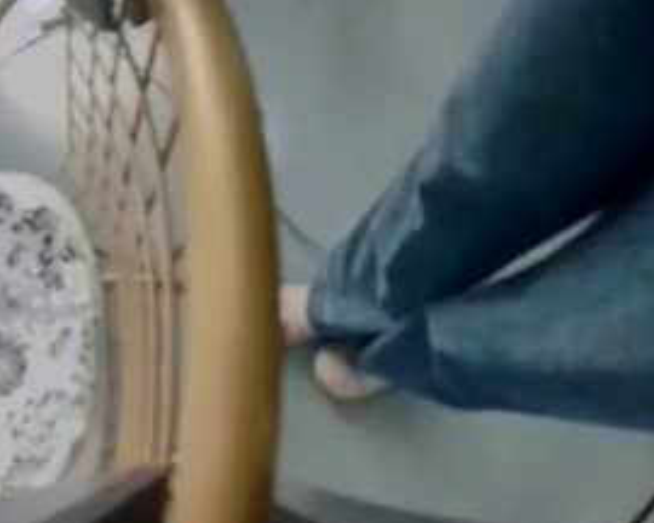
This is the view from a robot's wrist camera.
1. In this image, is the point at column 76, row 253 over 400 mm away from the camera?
No
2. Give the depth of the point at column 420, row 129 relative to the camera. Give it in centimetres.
111.5 cm
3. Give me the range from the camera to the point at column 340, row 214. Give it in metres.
0.972 m
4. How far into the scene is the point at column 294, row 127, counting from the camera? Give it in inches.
40.4 in
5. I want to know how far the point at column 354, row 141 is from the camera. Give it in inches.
41.5 in
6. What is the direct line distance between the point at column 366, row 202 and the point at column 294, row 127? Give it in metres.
0.291 m
